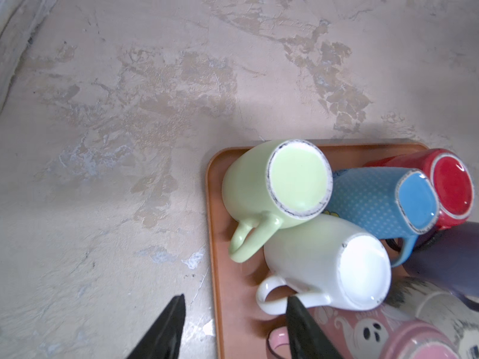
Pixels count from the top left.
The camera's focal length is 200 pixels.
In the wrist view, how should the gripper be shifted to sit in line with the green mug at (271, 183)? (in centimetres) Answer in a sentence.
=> You point straight at the green mug at (271, 183) after moving 2.7 cm to the right and 1.6 cm up.
